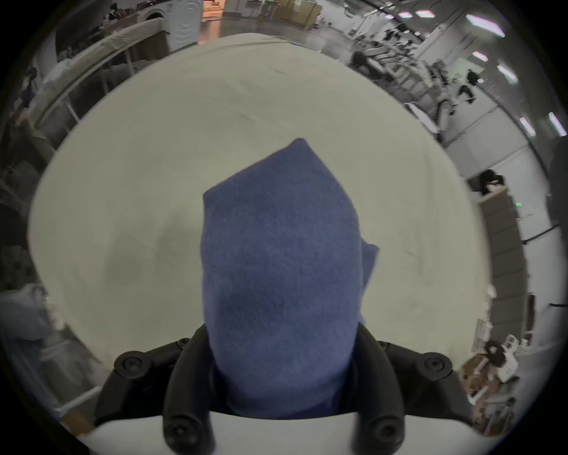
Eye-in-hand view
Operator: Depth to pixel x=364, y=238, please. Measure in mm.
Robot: 208 mm.
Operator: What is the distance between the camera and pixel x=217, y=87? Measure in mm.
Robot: 222 mm.
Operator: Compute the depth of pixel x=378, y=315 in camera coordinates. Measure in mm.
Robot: 181 mm.
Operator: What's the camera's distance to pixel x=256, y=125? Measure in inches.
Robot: 8.4 in.
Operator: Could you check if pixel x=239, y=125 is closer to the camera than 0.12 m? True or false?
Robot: False.
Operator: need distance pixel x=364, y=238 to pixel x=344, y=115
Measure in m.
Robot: 0.276 m.
